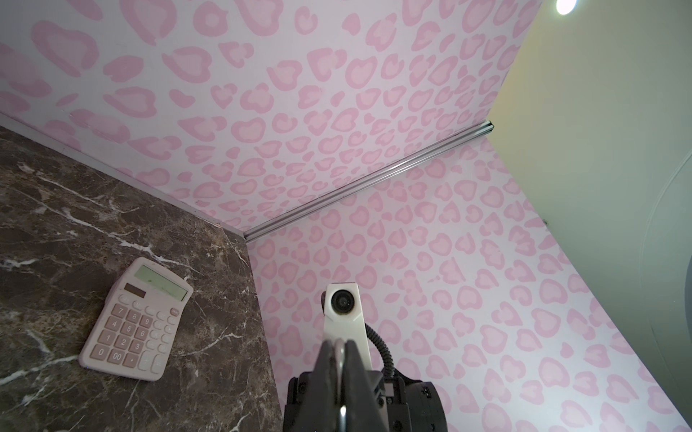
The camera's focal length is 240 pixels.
Need the left-right offset of the pink calculator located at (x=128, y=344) wrt the fingertips. (in cm)
left by 29.1
Please estimate how far the pink calculator lies ahead of the gripper tips along its pointing axis. (in cm)
17.2
